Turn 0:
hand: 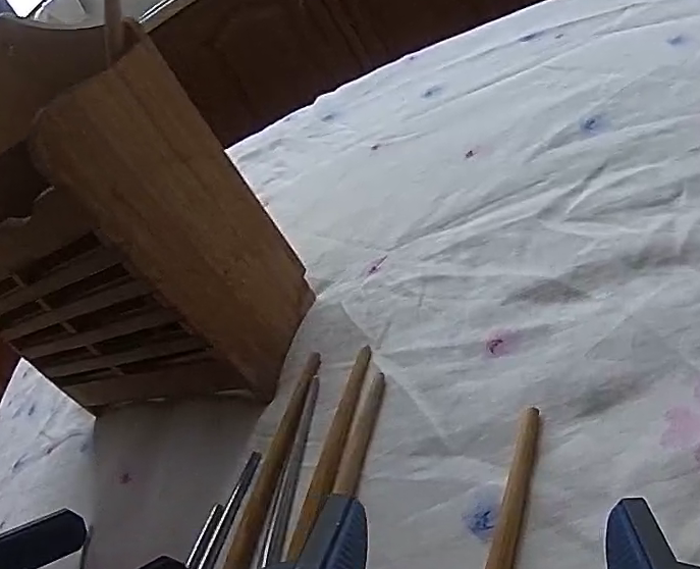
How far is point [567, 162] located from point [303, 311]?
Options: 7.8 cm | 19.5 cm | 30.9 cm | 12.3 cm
12.3 cm

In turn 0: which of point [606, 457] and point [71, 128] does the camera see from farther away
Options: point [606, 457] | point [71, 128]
point [71, 128]

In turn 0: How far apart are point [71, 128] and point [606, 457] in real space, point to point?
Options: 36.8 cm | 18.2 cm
18.2 cm

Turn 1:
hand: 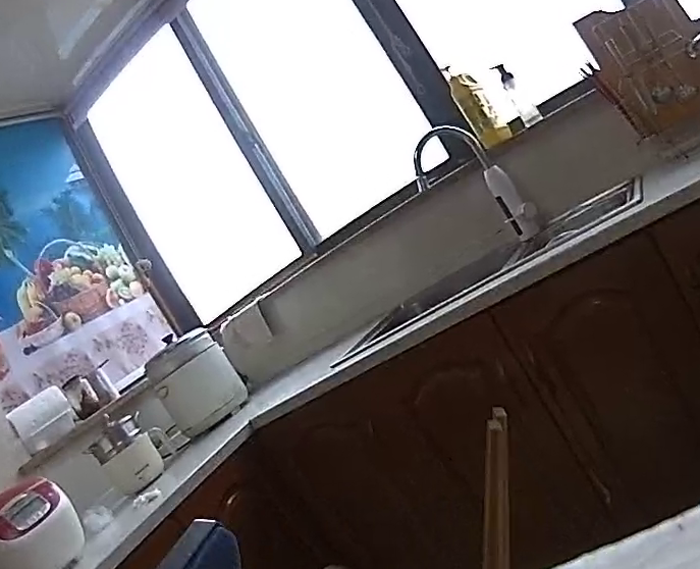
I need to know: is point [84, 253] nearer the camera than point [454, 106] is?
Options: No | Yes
No

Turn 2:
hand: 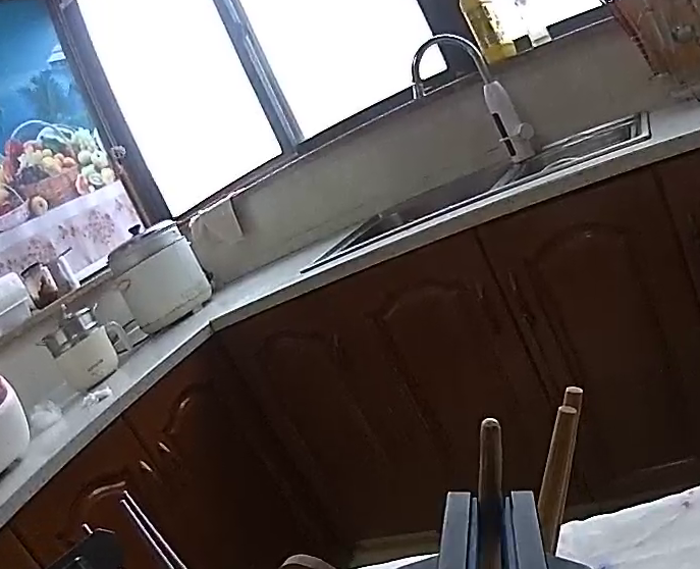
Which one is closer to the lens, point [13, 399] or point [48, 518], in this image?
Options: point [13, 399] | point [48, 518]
point [48, 518]

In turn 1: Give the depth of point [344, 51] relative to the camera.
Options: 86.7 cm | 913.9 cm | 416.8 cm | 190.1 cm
190.1 cm

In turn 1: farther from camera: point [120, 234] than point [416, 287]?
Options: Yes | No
Yes

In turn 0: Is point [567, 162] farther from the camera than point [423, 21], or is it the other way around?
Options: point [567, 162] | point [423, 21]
point [423, 21]

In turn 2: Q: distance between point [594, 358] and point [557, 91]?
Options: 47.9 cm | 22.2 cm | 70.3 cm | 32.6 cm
70.3 cm

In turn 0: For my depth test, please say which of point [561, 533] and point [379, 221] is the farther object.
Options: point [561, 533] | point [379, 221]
point [379, 221]

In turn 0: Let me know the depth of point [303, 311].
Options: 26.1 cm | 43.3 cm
26.1 cm

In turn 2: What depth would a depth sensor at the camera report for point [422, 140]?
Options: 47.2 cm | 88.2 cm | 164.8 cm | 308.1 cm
164.8 cm

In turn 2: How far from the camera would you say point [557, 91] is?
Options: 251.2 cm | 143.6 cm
143.6 cm

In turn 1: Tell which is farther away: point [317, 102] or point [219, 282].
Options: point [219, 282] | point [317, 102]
point [219, 282]

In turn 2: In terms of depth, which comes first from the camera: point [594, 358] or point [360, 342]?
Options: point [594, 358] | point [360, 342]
point [594, 358]

